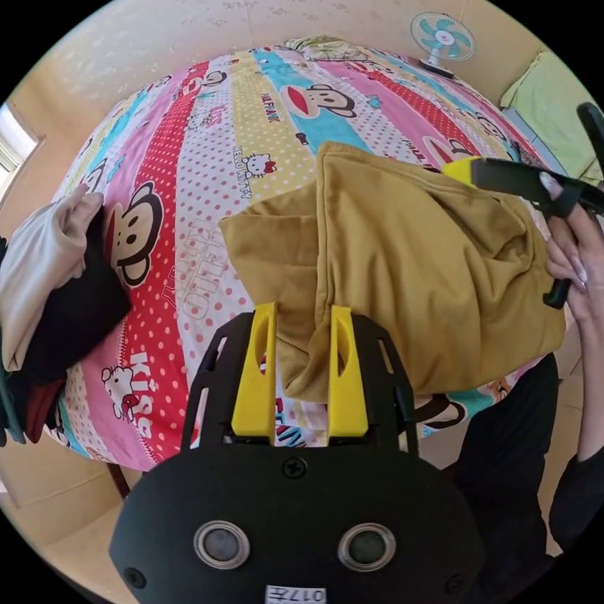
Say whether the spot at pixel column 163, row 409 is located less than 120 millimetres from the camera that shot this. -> no
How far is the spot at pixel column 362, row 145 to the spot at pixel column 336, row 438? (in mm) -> about 416 millimetres
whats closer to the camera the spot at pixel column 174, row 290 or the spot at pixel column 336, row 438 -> the spot at pixel column 336, row 438
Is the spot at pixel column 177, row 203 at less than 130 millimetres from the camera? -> no
